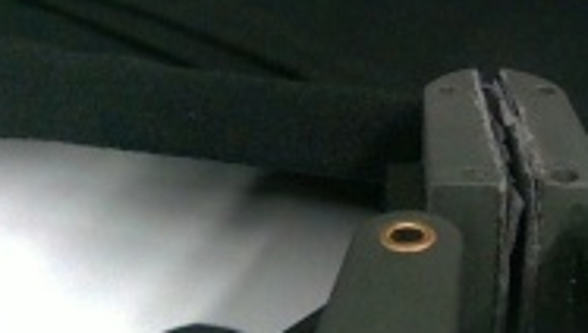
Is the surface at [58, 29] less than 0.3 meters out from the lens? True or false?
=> true
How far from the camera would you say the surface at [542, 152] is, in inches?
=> approx. 3.3 inches
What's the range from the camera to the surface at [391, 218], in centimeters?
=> approx. 7.7 centimeters
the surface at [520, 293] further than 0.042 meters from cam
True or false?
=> true
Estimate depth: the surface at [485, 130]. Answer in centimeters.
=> approx. 9.4 centimeters
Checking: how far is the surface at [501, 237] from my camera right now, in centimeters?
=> approx. 8.1 centimeters
